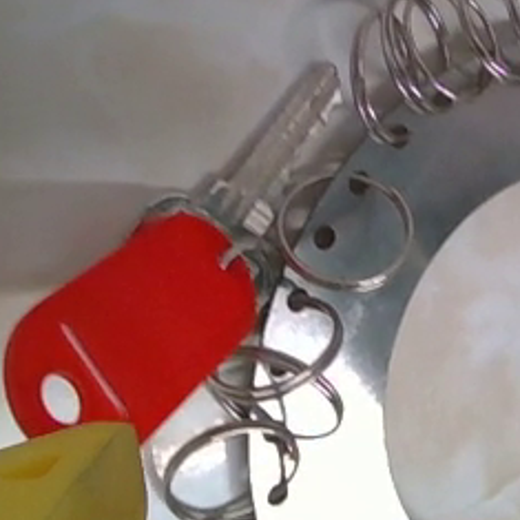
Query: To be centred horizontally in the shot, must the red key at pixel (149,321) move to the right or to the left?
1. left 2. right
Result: 2.
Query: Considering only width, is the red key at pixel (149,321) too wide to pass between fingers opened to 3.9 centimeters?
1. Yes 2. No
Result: 2.
